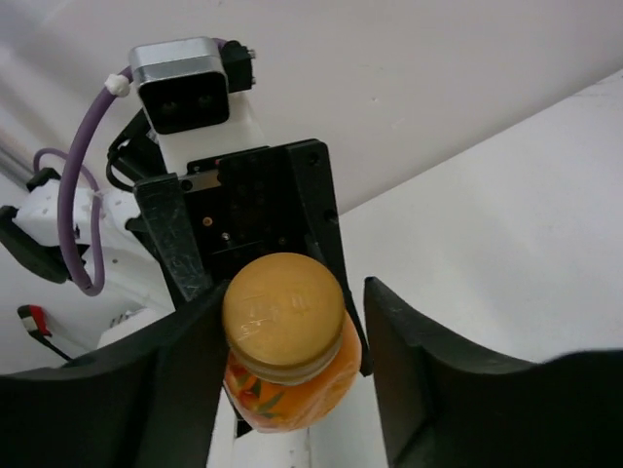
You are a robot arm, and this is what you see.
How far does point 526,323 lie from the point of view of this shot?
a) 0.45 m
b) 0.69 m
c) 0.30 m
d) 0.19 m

a) 0.45 m

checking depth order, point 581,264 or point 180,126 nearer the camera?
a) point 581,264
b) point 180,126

b) point 180,126

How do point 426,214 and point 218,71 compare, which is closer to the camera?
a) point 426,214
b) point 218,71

b) point 218,71

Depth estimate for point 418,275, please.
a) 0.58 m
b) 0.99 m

a) 0.58 m

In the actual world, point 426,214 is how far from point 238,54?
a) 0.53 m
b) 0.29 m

a) 0.53 m

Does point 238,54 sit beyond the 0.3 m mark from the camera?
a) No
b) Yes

a) No

